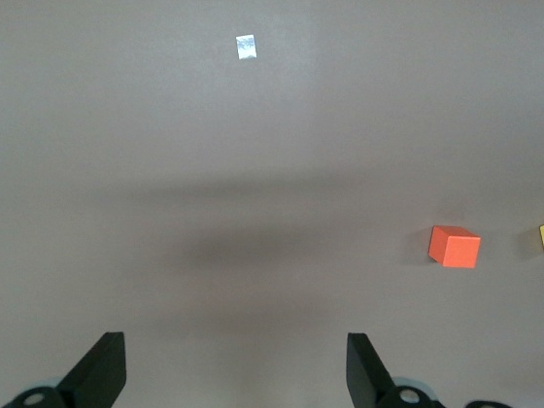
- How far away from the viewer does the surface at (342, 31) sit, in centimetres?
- 51.6 cm.
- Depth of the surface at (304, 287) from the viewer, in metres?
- 0.604 m.
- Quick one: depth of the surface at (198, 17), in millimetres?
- 498 mm.
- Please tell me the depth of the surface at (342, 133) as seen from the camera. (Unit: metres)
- 0.550 m.
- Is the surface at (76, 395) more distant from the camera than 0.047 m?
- Yes.
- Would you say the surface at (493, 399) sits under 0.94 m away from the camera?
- Yes.
